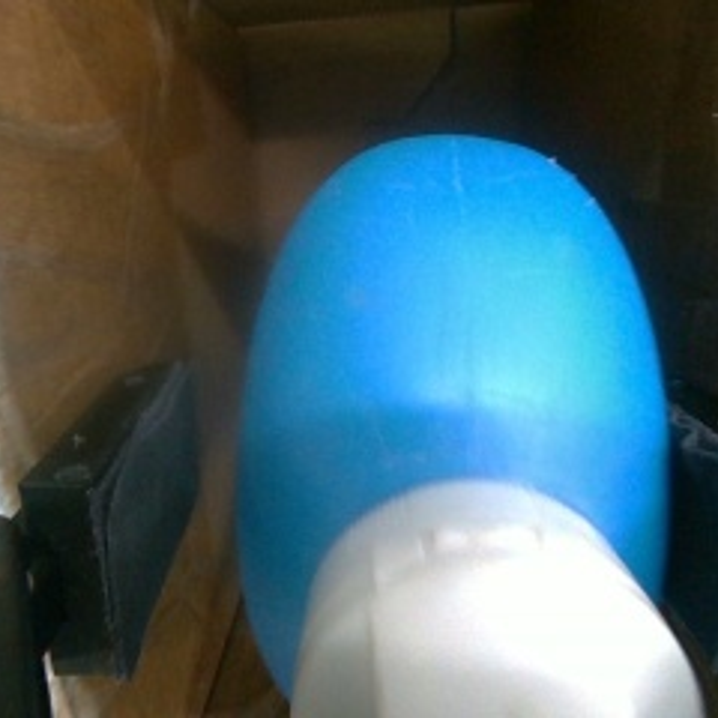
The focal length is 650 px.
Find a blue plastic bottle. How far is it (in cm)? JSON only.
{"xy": [453, 363], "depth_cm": 7.2}
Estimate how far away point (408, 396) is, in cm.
7.1
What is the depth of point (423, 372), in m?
0.072
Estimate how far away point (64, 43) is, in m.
0.092
